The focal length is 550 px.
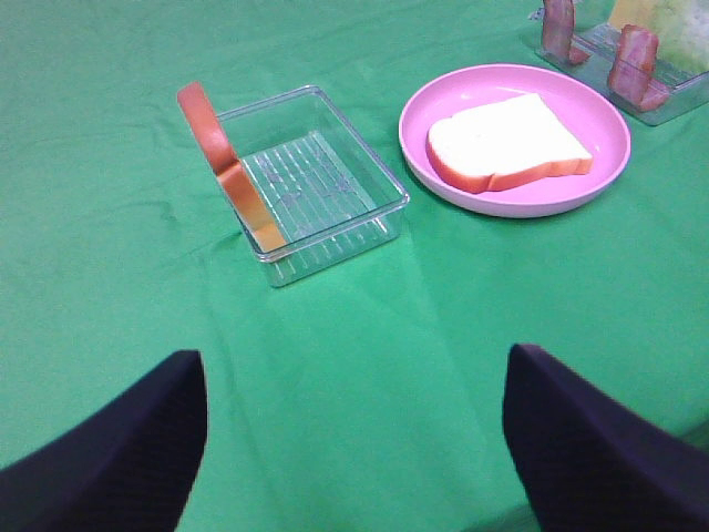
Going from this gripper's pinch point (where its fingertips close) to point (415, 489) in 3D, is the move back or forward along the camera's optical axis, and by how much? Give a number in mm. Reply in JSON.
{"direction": "forward", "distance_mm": 217}

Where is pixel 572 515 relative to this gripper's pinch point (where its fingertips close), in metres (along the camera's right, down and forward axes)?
(0.036, 0.013, -0.030)

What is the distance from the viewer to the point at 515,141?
0.51m

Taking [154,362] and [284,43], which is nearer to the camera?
[154,362]

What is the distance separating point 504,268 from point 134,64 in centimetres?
52.4

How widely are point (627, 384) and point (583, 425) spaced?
0.34m

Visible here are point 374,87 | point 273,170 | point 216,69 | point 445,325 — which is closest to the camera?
point 445,325

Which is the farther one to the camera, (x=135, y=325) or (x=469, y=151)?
(x=469, y=151)

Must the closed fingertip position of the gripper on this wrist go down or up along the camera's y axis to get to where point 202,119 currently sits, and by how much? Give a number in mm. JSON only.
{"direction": "up", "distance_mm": 116}

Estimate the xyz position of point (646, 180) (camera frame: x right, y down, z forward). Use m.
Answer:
(0.269, -0.057, 0.505)

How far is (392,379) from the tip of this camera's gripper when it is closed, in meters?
0.28

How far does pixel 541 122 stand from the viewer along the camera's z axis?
52.6 centimetres

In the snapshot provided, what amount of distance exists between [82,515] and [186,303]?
385mm

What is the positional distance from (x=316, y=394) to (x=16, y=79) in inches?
22.78

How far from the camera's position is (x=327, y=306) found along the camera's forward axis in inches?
16.93

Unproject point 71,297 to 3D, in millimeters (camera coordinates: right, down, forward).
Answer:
(-229, 45, 450)

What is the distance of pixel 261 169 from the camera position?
542 millimetres

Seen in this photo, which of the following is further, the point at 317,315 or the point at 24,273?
the point at 24,273

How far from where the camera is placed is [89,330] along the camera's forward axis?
42.8 centimetres

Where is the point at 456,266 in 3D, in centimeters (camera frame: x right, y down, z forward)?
(8.6, 2.0, 45.0)

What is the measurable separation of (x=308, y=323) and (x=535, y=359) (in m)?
0.32

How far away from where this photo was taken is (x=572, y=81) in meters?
0.56

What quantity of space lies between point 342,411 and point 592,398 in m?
0.30

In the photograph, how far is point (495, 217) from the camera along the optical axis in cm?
48.4

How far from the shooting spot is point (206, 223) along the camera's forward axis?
498mm

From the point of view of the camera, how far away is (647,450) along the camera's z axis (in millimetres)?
77

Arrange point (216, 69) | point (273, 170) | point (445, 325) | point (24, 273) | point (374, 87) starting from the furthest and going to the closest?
point (216, 69) > point (374, 87) > point (273, 170) > point (24, 273) > point (445, 325)
